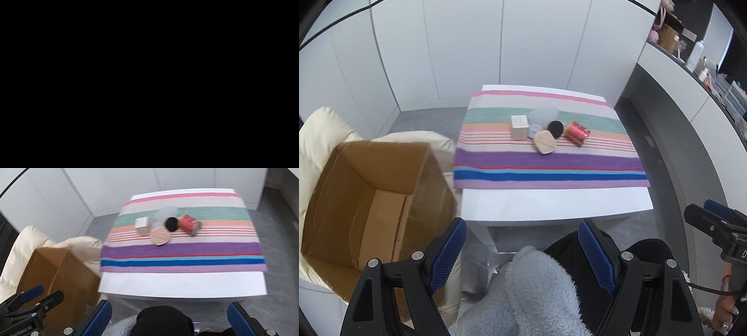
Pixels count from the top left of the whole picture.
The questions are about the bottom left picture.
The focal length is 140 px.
(1) Grasp planning: width of the white table located at x=181, y=283? Reply in plain English.
Solution: The span of the white table located at x=181, y=283 from edge to edge is 76 mm.
(2) What distance is there between the cream cube located at x=142, y=226 and the red shiny spool located at x=189, y=224? Reply in plain English.
Solution: The estimated distance from the red shiny spool located at x=189, y=224 to the cream cube located at x=142, y=226 is 166 mm.
(3) Which one's nearer, the beige puff located at x=160, y=236 or the open cardboard box located at x=55, y=277? Reply in plain English.
Solution: In this photo, of the beige puff located at x=160, y=236 and the open cardboard box located at x=55, y=277, the one closer to the camera is the open cardboard box.
